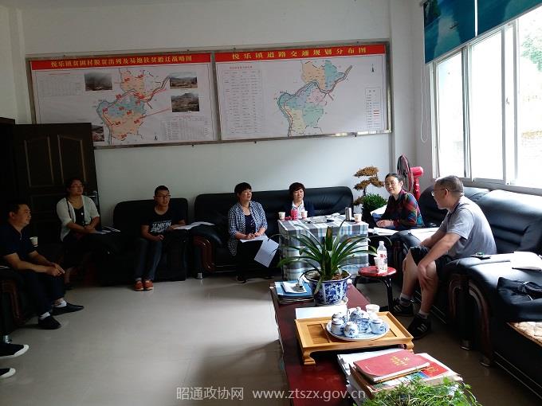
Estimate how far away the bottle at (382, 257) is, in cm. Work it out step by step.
Endpoints: (380, 240), (382, 273)
Real size: about 24.8 cm
Apparent size = sqrt((382 - 380)^2 + (273 - 240)^2) = 33 px
Focal length: about 440 px
Depth = focal length * real size / apparent size = 440 * 24.8 / 33 = 330.7 cm
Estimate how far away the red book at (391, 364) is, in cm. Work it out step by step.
Endpoints: (361, 374), (426, 358)
Real size: about 27.3 cm
Apparent size = sqrt((426 - 361)^2 + (374 - 358)^2) = 67 px
Depth = focal length * real size / apparent size = 440 * 27.3 / 67 = 179.3 cm
